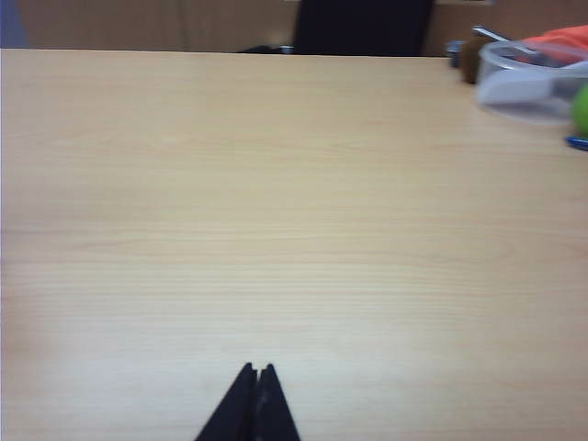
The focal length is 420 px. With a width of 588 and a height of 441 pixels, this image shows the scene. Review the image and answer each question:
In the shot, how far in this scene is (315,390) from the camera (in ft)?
0.758

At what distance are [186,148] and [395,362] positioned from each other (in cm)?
33.4

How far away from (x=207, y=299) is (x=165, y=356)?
48mm

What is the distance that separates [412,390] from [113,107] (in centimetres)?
51.5

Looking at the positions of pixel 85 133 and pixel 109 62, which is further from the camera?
pixel 109 62

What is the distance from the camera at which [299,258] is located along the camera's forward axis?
32.0 cm

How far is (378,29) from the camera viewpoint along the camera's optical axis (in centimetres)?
107.8

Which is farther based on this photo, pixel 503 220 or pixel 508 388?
pixel 503 220

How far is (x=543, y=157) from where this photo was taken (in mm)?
470

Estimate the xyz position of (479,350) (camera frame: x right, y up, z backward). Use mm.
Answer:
(109, -80, -255)

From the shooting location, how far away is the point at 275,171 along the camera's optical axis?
17.08 inches

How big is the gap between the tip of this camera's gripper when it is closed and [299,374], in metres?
0.152

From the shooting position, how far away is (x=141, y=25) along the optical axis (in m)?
1.324

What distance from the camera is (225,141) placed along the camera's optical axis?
48.7 centimetres

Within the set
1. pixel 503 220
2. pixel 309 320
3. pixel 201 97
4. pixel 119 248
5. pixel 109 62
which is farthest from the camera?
pixel 109 62

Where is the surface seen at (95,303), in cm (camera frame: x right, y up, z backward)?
(-13.6, -5.6, -28.0)

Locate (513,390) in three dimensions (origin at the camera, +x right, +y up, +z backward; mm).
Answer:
(119, -95, -233)

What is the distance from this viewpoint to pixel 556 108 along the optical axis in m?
0.549

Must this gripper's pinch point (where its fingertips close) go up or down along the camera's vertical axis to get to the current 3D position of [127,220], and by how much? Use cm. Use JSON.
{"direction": "up", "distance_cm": 3.6}

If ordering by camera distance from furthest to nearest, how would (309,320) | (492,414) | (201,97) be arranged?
(201,97)
(309,320)
(492,414)

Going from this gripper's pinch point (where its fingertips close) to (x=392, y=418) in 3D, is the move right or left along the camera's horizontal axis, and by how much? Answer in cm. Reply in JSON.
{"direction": "right", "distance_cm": 5.8}

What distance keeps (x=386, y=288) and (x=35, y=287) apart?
245 millimetres

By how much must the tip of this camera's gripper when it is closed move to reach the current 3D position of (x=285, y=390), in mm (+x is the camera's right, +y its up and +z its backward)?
(1, -57, -135)

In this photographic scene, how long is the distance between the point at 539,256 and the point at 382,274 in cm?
12.8

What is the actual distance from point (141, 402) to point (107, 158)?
0.987 ft

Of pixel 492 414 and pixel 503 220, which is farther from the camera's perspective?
pixel 503 220

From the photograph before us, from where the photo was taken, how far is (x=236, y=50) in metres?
1.373
